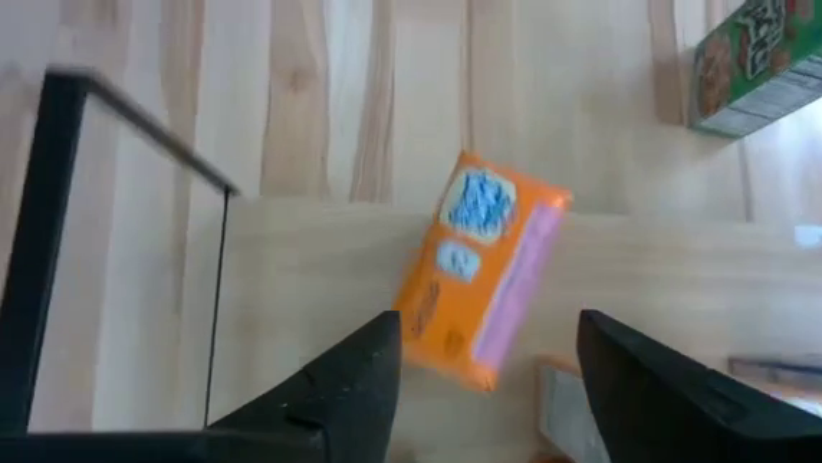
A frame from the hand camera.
remaining stroke from the gripper tips to the orange cereal box near [464, 296]: 3.7 cm
the green cereal box near [791, 48] lateral side vs the fingertips: Right
the orange cereal box near [464, 296] L-R distance from jaws: Left 0.8 cm
gripper advance to level with the green cereal box near [791, 48]: 19.3 cm
